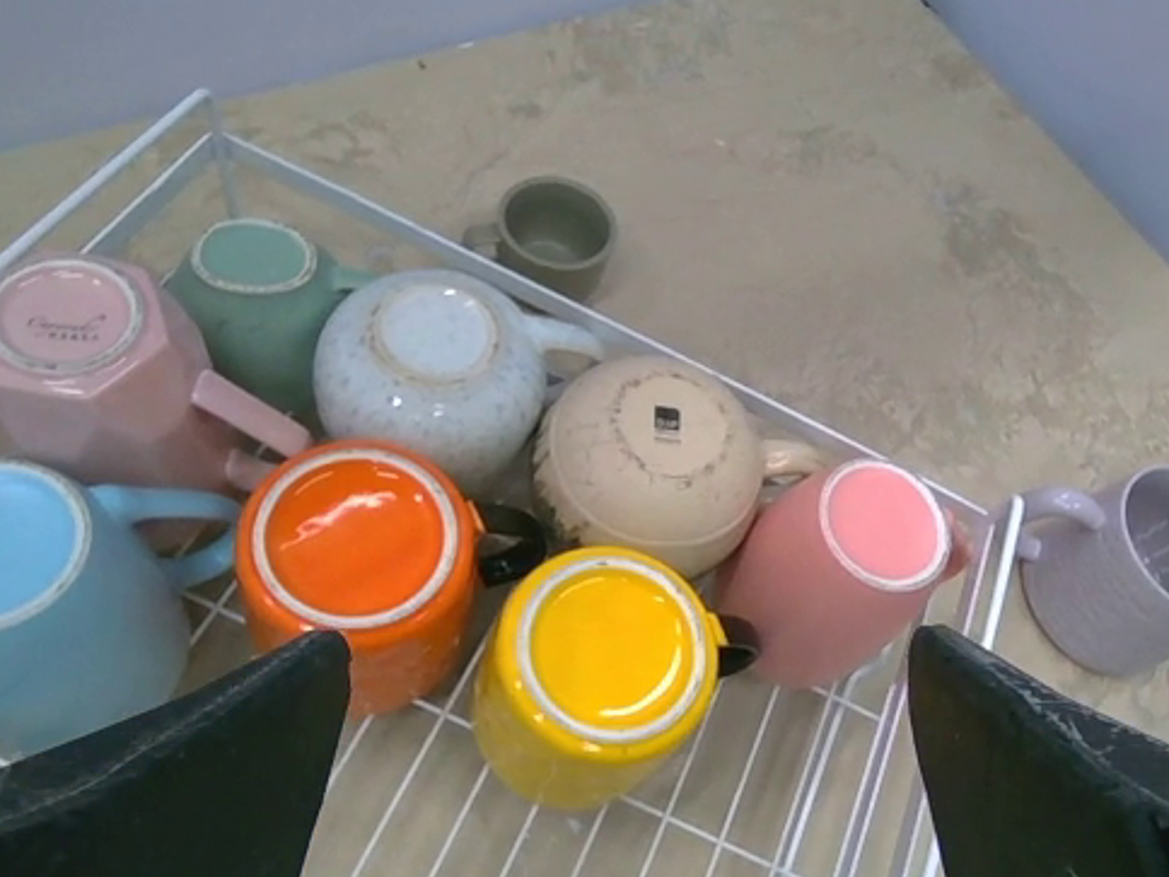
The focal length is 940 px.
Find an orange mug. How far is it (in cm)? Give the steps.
Location: (358, 537)
Opposite edges: (259, 489), (464, 629)
Size in pixels = √((464 - 259)² + (629 - 489)²) = 248 px
Actual size ≈ 8.9 cm
Depth = focal length × actual size / size in pixels = 940 × 8.9 / 248 = 33.7 cm
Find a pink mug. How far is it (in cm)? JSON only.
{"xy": [841, 561], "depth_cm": 36.0}
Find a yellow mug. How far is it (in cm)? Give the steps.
Location: (605, 663)
Opposite edges: (507, 605), (678, 747)
Size in pixels = √((678 - 507)² + (747 - 605)²) = 222 px
Actual size ≈ 7.9 cm
Depth = focal length × actual size / size in pixels = 940 × 7.9 / 222 = 33.5 cm
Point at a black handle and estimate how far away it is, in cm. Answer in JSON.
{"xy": [498, 518], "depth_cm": 37.2}
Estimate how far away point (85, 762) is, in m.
0.091
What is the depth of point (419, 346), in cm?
37.3
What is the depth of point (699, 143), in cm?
65.9
